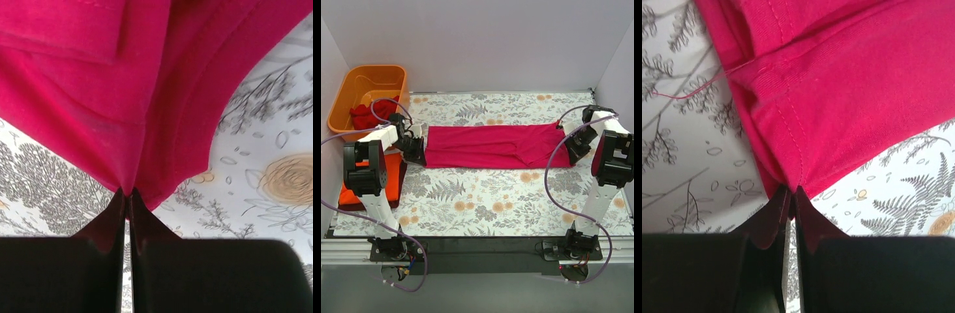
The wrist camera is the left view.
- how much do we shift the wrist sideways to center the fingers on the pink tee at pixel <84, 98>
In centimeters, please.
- Left 2.1 cm.
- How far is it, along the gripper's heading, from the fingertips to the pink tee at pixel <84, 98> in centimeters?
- 2.0 cm.
